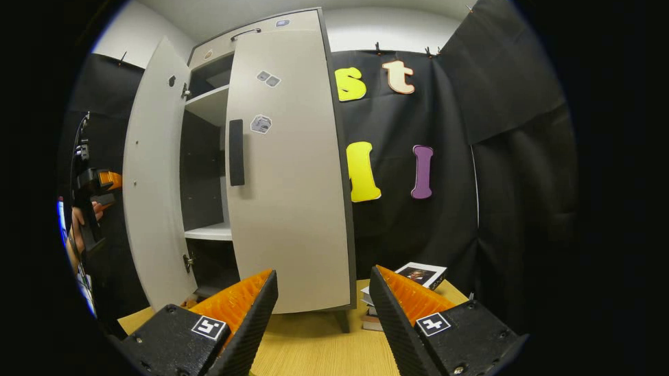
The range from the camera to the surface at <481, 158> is 0.865m.
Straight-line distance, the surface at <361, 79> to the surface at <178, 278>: 1.209m.
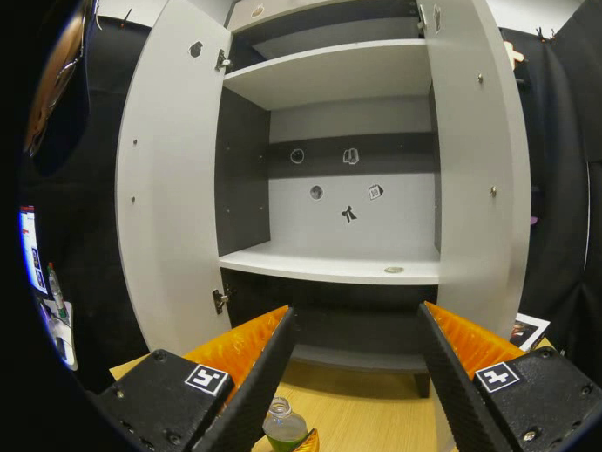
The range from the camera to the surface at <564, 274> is 0.605m.
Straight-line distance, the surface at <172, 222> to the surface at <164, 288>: 0.137m.
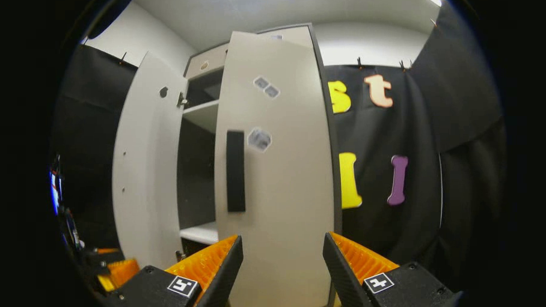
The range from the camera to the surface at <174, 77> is 0.507m.
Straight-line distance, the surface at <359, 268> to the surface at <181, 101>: 0.683m.
